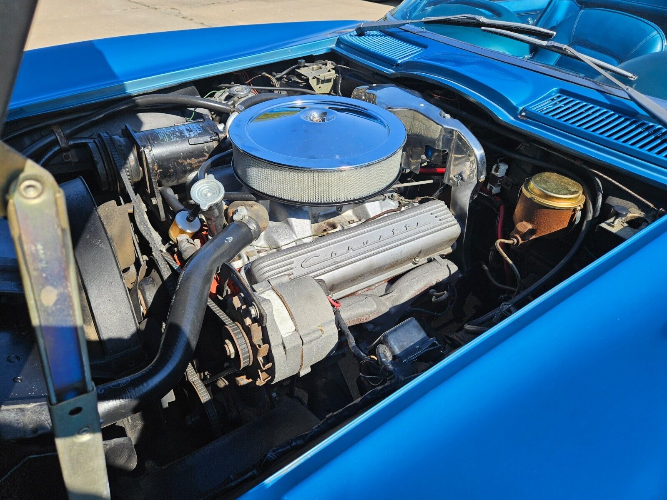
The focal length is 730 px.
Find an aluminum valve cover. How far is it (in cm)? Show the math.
Pixel: (366, 251)
Endpoints: (248, 278), (458, 226)
Size in the image = sqrt((458 - 248)**2 + (278 - 226)**2) = 216 px
Physical size ~ 42.3 cm
Distance from the camera = focal length * physical size / size in the image = 730 * 42.3 / 216 = 143.0 cm
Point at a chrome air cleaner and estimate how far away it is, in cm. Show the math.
Pixel: (317, 148)
Endpoints: (233, 147), (402, 150)
Size in the image = sqrt((402 - 233)**2 + (150 - 147)**2) = 169 px
Physical size ~ 31.7 cm
Distance from the camera = focal length * physical size / size in the image = 730 * 31.7 / 169 = 136.9 cm
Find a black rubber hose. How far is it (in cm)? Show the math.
Pixel: (127, 106)
Endpoints: (21, 152), (227, 104)
Size in the image = sqrt((227 - 21)**2 + (152 - 104)**2) = 212 px
Physical size ~ 49.0 cm
Distance from the camera = focal length * physical size / size in the image = 730 * 49.0 / 212 = 168.7 cm
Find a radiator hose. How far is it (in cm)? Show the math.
Pixel: (175, 327)
Endpoints: (109, 423), (249, 219)
Size in the image = sqrt((249 - 109)**2 + (423 - 219)**2) = 247 px
Physical size ~ 39.9 cm
Distance from the camera = focal length * physical size / size in the image = 730 * 39.9 / 247 = 117.9 cm
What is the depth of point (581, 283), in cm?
116.4
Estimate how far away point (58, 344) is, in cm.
77.6
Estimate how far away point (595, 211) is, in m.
1.40
